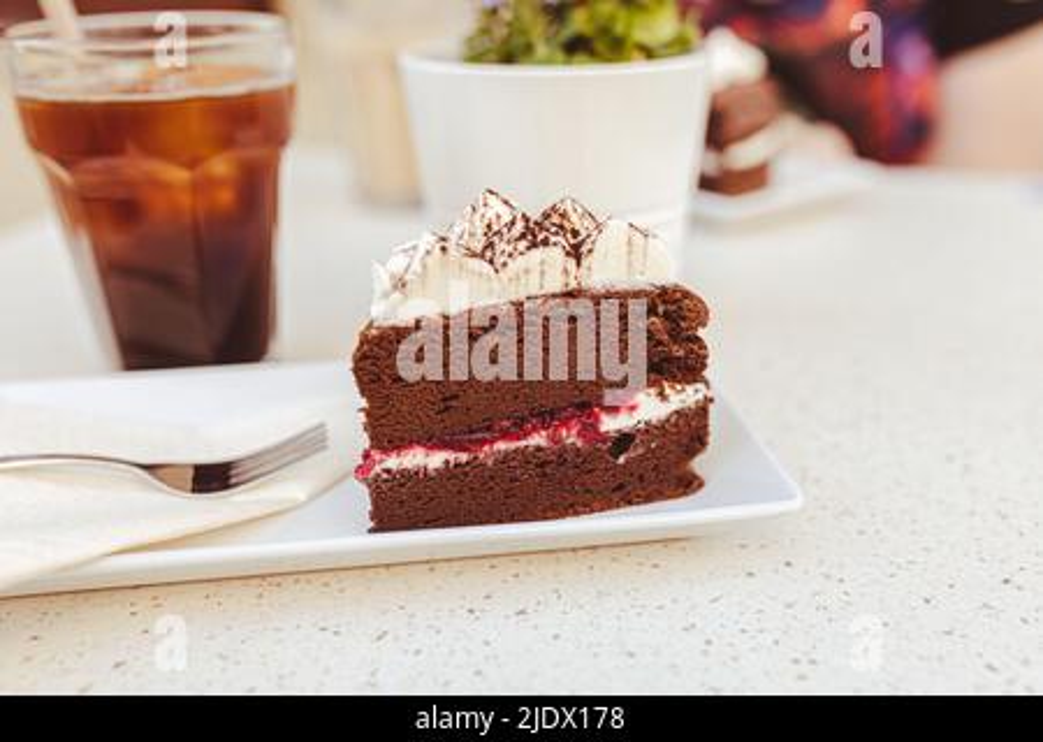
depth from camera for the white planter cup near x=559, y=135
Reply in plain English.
The white planter cup near x=559, y=135 lies at roughly 60.7 cm from the camera.
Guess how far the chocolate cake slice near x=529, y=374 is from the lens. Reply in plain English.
From the lens, the chocolate cake slice near x=529, y=374 is about 51.3 cm away.
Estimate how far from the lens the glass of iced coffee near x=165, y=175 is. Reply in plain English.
The distance between the lens and the glass of iced coffee near x=165, y=175 is 59.0 cm.
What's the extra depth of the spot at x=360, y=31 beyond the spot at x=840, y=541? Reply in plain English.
Along the optical axis, the spot at x=360, y=31 is offset behind the spot at x=840, y=541 by 30.5 cm.
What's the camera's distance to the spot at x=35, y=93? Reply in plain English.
Along the camera's viewing axis, the spot at x=35, y=93 is 58.0 cm out.
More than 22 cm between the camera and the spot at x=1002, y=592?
Yes.
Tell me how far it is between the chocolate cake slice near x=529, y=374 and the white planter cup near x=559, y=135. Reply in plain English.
From the chocolate cake slice near x=529, y=374 to the white planter cup near x=559, y=135 it is 12.7 cm.
